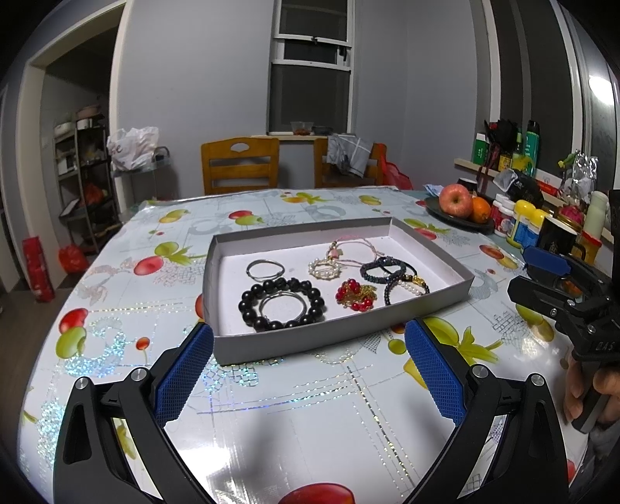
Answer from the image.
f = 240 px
depth at the glossy fruit-print cloth at (x=310, y=419)	5.6 inches.
the spot at pixel (x=343, y=58) to the shallow grey box tray at (x=310, y=341) depth separation	36.6 inches.
range to the orange at (x=480, y=210)	18.5 inches.
the spot at pixel (x=377, y=127) depth from viewpoint	53.3 inches.
closer one (the spot at pixel (x=140, y=240), the spot at pixel (x=232, y=404))	The spot at pixel (x=232, y=404).
distance from camera to the spot at pixel (x=331, y=155)	46.4 inches.
the spot at pixel (x=191, y=366) vs the spot at pixel (x=330, y=429) nearer camera	The spot at pixel (x=191, y=366).
Euclidean distance the glossy fruit-print cloth at (x=310, y=419) to the shallow grey box tray at (x=310, y=341)	2.6 inches.
